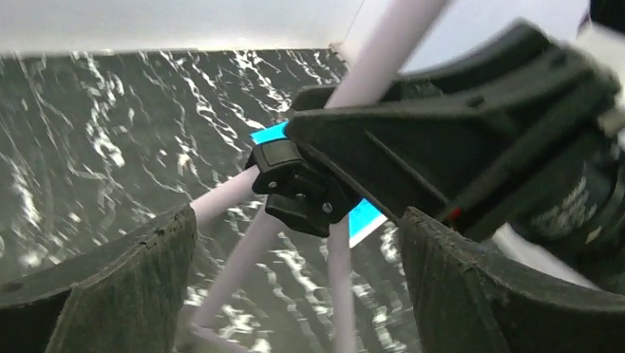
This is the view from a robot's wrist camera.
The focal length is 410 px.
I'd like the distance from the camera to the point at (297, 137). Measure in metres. 0.184 m.
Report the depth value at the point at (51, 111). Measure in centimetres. 47.6 cm.
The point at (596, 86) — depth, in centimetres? 14.7 cm.
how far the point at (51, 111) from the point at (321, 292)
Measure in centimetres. 38.6 cm.
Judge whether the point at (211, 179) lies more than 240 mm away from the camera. Yes.
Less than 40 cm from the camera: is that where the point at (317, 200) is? Yes.
